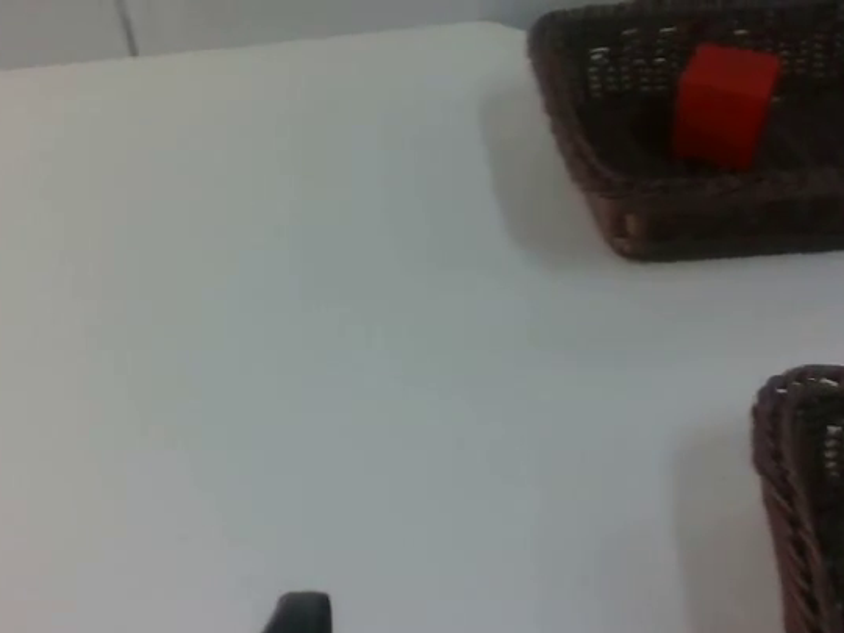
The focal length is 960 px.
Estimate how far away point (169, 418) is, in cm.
50.7
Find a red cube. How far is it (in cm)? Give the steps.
Pixel: (725, 105)
Endpoints: (706, 162), (736, 49)
Apparent size = sqrt((736 - 706)^2 + (162 - 49)^2) = 117 px
Actual size: about 6.7 cm
Distance from the camera = focal length * actual size / apparent size = 960 * 6.7 / 117 = 55.0 cm
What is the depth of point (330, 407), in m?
0.508
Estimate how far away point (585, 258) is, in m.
0.571
